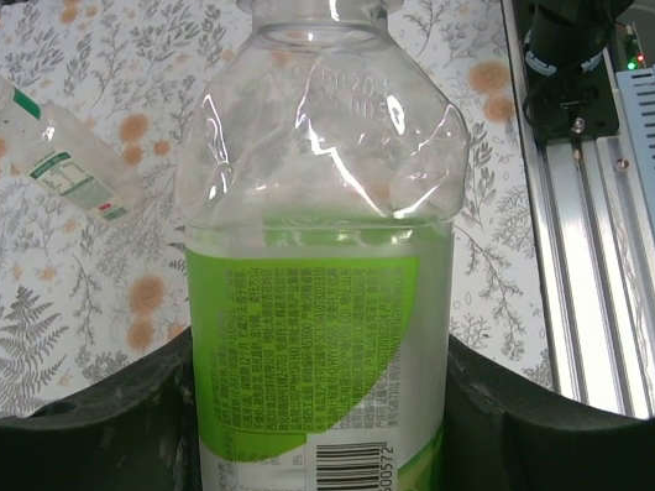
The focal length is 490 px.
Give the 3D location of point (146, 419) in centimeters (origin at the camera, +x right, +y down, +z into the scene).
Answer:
(-2.8, 2.7, 7.4)

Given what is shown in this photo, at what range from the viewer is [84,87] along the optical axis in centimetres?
62.4

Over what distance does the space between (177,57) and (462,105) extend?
0.357 meters

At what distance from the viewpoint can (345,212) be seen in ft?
0.257

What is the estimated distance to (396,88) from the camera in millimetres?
87

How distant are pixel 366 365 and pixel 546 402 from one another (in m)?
0.029

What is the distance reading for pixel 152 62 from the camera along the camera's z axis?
613mm

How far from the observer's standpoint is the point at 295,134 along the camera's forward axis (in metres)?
0.081

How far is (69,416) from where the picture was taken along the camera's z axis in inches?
2.62

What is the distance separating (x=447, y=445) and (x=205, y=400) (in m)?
0.048

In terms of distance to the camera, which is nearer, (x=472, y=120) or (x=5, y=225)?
(x=472, y=120)

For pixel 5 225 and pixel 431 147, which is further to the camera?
pixel 5 225

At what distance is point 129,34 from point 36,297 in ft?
1.201

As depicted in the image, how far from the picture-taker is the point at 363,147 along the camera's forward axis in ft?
0.267

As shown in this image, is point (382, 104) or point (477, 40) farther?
point (477, 40)

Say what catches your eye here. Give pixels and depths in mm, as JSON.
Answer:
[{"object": "labelled bottle", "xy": [323, 208], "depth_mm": 78}]

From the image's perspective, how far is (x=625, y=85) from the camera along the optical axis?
0.460m

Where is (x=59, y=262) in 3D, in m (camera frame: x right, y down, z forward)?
(-0.296, 0.019, 0.525)
